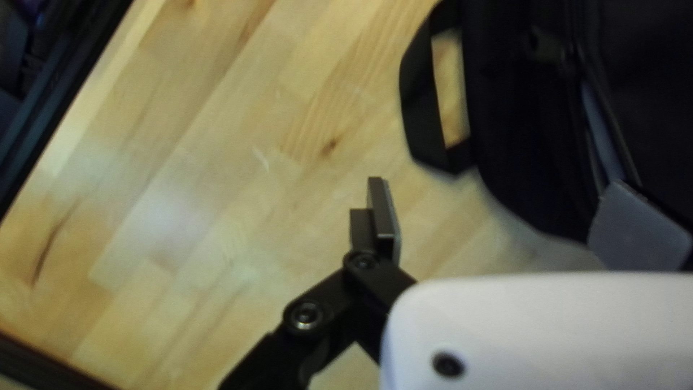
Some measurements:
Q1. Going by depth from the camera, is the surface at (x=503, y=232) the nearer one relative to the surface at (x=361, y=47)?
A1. no

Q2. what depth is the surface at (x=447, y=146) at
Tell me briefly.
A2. It's roughly 28 centimeters from the lens.

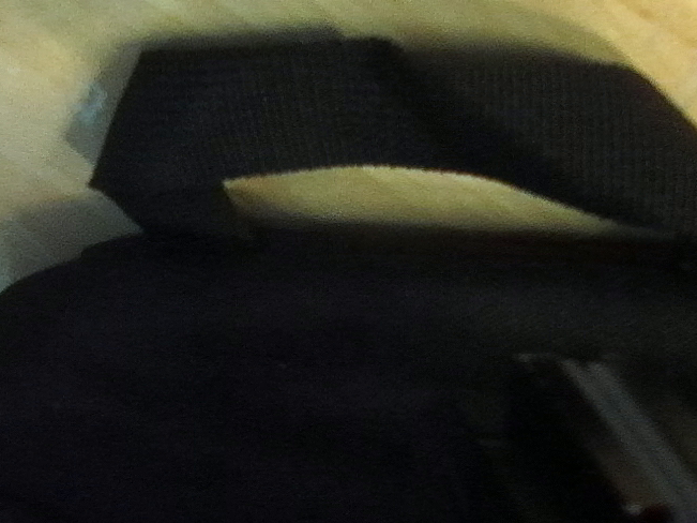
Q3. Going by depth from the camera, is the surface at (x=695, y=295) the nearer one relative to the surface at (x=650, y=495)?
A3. no

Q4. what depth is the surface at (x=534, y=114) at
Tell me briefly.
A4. It's roughly 18 centimeters from the lens.

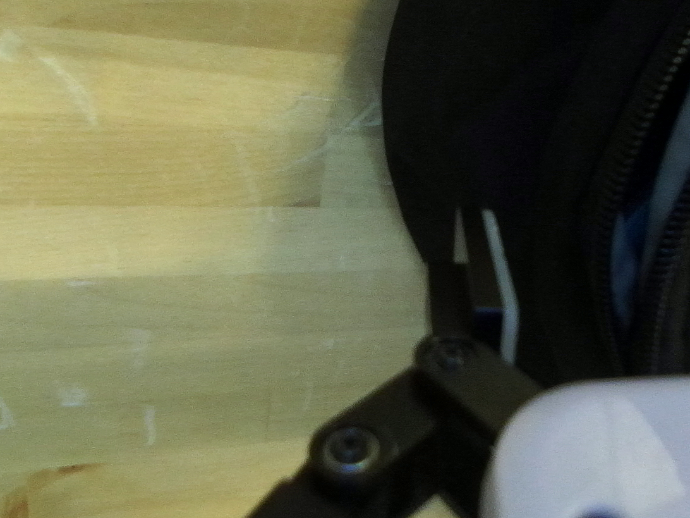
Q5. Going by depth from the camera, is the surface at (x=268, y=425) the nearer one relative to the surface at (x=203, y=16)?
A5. no

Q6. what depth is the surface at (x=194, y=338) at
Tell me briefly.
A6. It's roughly 26 centimeters from the lens.

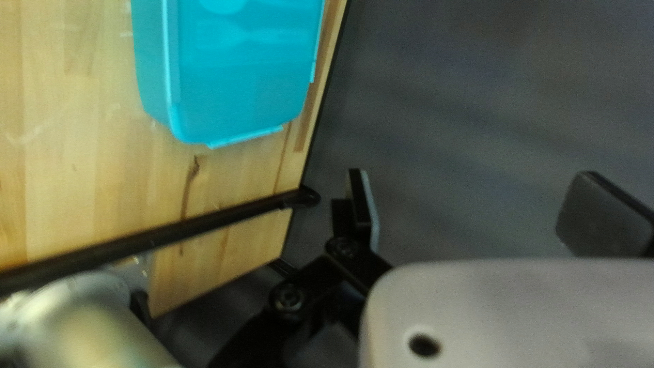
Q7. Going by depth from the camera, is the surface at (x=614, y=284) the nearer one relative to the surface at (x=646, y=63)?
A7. yes

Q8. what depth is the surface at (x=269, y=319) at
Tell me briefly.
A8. It's roughly 9 centimeters from the lens.

